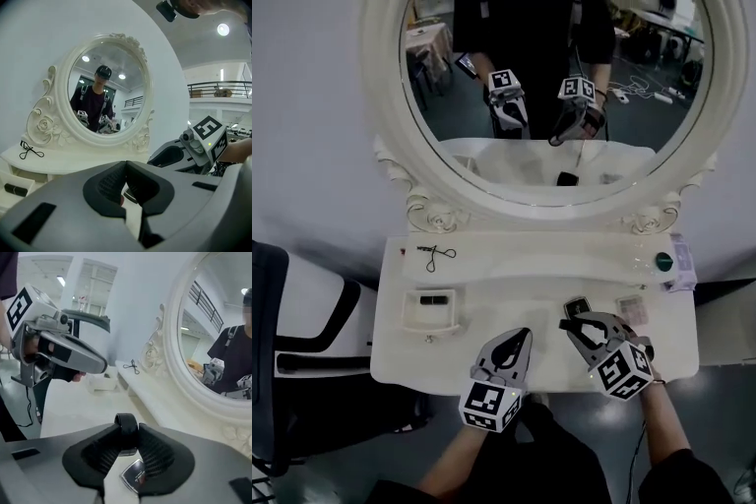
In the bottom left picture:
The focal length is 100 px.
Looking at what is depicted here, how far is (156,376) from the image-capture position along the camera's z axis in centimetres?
40.2

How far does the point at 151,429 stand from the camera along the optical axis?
0.091m

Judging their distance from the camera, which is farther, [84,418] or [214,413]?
[84,418]

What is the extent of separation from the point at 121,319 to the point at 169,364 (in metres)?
0.805

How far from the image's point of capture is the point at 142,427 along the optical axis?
98 mm

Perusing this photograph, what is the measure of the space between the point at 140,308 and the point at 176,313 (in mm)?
363

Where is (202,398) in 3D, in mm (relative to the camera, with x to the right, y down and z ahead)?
(208, 55, 217)

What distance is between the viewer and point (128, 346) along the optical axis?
2.343ft

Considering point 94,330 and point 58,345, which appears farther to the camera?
point 94,330

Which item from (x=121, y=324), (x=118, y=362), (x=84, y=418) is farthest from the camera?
(x=121, y=324)

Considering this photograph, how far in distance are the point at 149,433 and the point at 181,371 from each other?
0.263 m

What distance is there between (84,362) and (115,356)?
2.817 ft

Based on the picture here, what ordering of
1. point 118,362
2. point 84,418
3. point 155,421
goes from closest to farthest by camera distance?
point 84,418 → point 155,421 → point 118,362

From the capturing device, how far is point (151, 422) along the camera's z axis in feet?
1.064

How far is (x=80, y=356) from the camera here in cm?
12.6

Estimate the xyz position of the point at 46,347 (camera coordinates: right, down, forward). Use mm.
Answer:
(-117, -44, 116)

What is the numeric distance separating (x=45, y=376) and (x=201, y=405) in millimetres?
377

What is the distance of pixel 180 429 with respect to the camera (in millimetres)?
217

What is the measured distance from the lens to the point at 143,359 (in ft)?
1.597

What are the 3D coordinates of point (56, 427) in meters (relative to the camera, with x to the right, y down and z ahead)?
(-0.192, 0.136, 0.220)

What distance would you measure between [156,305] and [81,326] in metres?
0.498

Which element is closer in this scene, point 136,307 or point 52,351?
point 52,351

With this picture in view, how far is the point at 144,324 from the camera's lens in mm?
537
